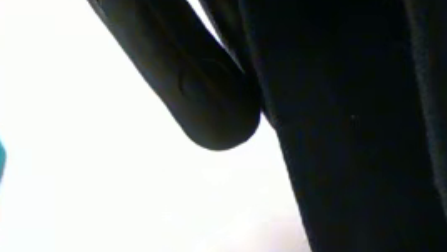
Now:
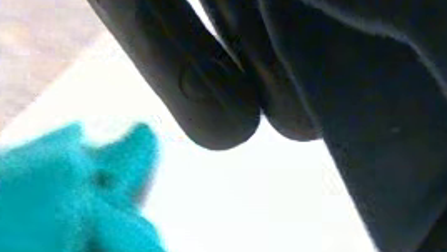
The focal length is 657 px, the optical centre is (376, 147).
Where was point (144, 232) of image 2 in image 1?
out of view
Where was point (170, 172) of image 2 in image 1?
[7, 199]
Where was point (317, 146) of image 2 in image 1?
[194, 215]
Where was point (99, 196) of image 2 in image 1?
out of view
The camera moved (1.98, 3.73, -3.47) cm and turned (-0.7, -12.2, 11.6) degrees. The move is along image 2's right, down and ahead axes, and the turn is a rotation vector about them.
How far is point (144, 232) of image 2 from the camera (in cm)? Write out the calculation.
Match in image 1: out of view, so can't triangulate
Estimated depth ≈ 34.1 cm
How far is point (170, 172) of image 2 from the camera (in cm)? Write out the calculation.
Match in image 1: (7, 199)
Lens distortion: too large to triangulate
Estimated depth ≈ 40.6 cm
